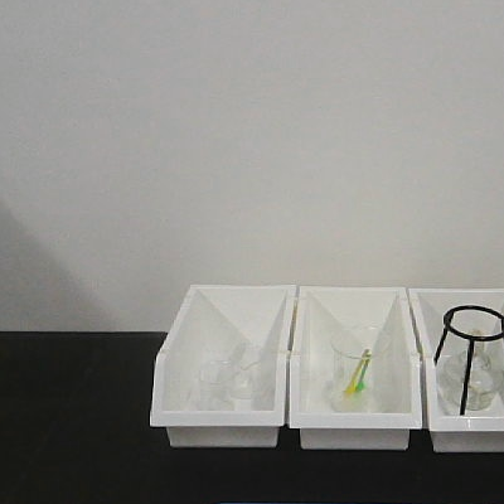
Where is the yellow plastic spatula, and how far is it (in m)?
(350, 388), 0.828 m
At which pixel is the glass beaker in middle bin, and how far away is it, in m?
(358, 382), 0.818 m
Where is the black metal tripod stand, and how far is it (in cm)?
(447, 329), 89.9 cm
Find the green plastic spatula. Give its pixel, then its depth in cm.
(360, 386), 82.6 cm
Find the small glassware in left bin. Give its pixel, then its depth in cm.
(224, 384), 84.2 cm
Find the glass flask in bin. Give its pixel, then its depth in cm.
(484, 377), 85.6 cm
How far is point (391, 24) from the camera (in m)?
0.811
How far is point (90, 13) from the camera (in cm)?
81.0
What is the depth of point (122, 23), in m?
0.816
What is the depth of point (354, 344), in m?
0.919
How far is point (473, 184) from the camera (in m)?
0.893
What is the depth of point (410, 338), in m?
0.785
